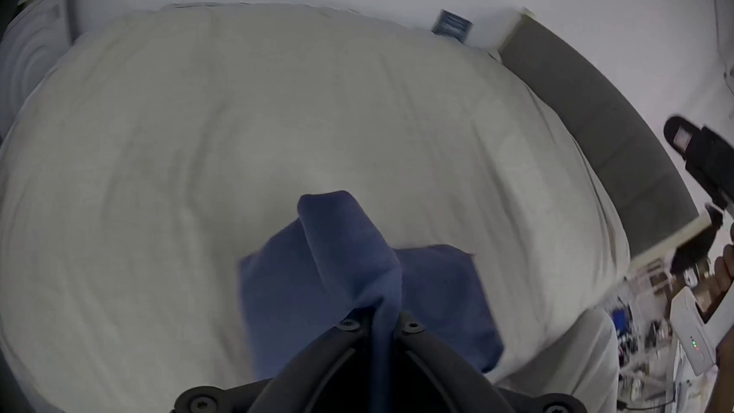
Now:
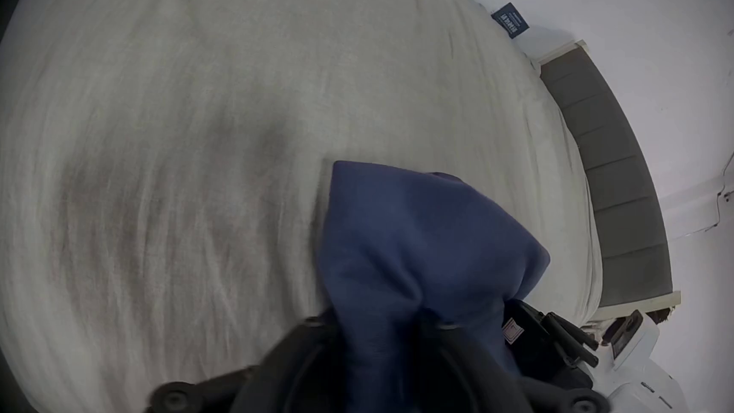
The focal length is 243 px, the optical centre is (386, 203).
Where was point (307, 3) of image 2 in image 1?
[256, 166]
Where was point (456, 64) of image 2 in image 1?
[382, 134]
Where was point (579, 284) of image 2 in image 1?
[591, 250]
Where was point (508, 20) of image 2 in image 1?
[450, 26]
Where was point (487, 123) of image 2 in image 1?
[423, 170]
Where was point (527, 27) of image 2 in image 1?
[470, 24]
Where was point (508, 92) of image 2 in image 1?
[449, 118]
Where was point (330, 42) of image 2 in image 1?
[279, 190]
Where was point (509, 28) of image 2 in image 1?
[454, 33]
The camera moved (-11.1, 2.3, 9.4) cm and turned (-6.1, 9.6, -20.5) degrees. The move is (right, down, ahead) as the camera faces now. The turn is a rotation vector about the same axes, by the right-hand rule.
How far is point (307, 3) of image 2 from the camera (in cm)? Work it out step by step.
Match in image 1: (256, 166)
Lens distortion: too large to triangulate
Depth ~ 14.1 cm
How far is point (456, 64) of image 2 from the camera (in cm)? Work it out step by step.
Match in image 1: (382, 134)
Lens distortion: too large to triangulate
Depth ~ 27.0 cm
